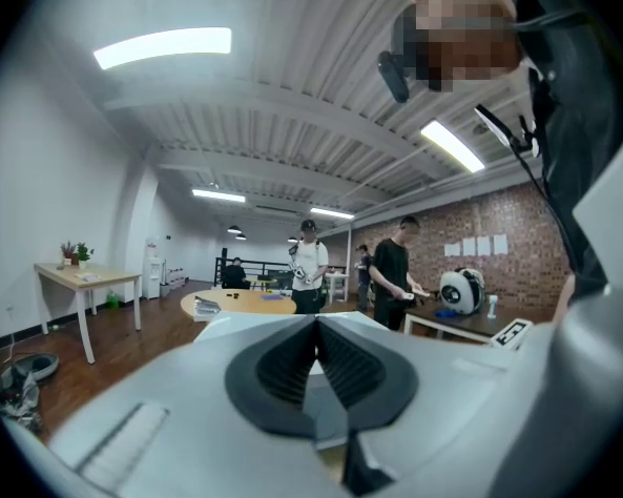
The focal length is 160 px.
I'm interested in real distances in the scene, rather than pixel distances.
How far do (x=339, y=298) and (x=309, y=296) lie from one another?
277.9 centimetres

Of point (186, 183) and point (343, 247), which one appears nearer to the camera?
point (186, 183)

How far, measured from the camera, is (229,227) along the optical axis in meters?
4.76

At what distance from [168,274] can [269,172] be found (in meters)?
3.46

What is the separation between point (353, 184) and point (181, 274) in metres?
5.09

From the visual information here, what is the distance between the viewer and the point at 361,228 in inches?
189.33

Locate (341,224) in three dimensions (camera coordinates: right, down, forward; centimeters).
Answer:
(102.6, -83.0, 522.9)

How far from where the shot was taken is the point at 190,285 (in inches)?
158.79

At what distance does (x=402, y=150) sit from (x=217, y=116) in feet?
8.29

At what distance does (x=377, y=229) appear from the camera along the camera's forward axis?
418.2 cm

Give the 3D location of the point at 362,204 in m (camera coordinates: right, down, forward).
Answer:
(1.504, -1.297, 4.390)

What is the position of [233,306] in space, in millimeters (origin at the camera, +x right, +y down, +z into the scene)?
(-616, 462, 1161)

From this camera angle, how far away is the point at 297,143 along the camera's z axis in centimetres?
215.2

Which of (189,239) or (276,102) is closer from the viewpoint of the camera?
(276,102)

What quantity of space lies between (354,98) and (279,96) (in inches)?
31.75

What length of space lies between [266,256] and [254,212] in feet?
4.81

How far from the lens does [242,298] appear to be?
1.42 m

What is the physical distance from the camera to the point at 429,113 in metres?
1.23

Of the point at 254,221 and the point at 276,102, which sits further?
the point at 254,221

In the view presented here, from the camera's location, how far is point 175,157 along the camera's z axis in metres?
2.06

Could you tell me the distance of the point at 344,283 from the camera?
4869mm

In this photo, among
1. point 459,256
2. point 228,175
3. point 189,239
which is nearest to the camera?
point 459,256

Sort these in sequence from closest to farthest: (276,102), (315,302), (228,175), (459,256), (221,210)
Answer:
(276,102) → (315,302) → (459,256) → (228,175) → (221,210)
